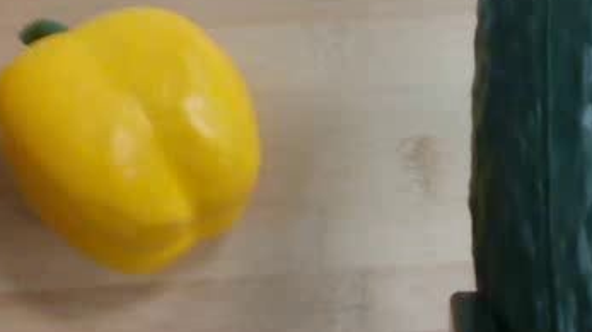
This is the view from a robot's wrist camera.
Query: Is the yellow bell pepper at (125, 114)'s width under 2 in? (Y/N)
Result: N
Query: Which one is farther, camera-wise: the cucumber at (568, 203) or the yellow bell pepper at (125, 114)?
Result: the yellow bell pepper
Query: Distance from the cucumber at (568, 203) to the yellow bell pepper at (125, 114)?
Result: 18.3 cm
